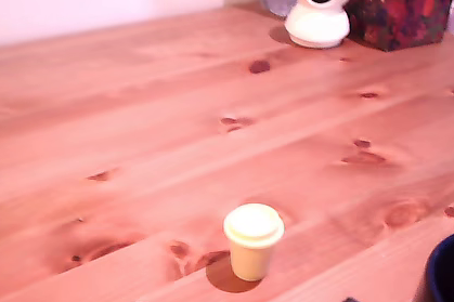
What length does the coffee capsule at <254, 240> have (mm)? Around 51 mm, longest side.
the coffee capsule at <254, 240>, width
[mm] Close to 28 mm.
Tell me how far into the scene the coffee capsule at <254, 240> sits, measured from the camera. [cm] Depth: 29.2 cm.
